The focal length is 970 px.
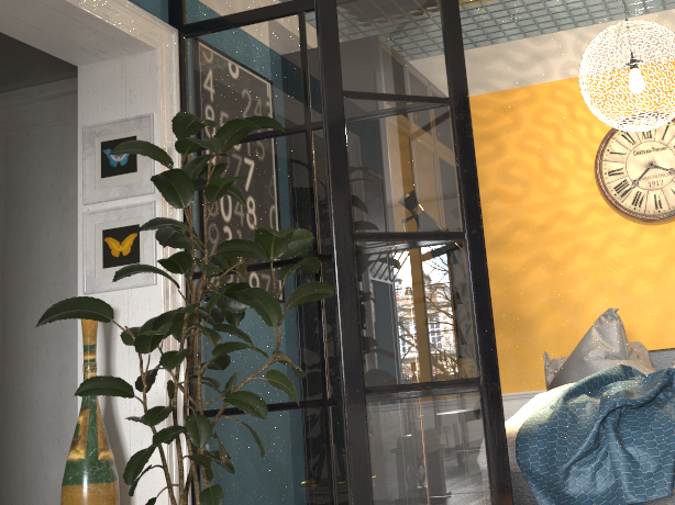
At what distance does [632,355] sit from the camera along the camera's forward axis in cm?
532

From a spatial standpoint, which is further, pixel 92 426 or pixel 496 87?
pixel 496 87

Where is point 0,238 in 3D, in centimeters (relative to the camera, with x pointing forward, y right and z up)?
(503, -167, 8)

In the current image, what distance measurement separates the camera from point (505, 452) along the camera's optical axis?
369 centimetres

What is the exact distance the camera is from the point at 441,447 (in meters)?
3.60

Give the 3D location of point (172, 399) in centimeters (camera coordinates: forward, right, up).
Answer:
(344, -55, -49)

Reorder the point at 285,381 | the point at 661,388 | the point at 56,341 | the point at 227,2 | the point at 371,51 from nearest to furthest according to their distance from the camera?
the point at 285,381
the point at 371,51
the point at 661,388
the point at 227,2
the point at 56,341

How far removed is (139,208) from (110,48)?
721 mm

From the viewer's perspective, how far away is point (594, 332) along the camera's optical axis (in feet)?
17.6

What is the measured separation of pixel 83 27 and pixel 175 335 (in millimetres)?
1344

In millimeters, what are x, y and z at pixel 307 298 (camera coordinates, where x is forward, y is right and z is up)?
(3853, -115, -173)

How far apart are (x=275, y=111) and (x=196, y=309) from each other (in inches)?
43.2

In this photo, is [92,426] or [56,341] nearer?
[92,426]

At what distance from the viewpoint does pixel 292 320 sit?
13.5 ft

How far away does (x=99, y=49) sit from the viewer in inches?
170

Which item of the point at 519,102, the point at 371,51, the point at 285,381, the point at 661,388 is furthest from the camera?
the point at 519,102

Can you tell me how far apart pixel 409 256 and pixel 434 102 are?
0.64 meters

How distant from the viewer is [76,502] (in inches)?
152

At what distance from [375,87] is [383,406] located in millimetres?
1205

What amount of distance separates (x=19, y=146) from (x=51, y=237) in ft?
1.75

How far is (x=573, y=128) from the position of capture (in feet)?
21.0

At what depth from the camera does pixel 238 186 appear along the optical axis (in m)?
4.28
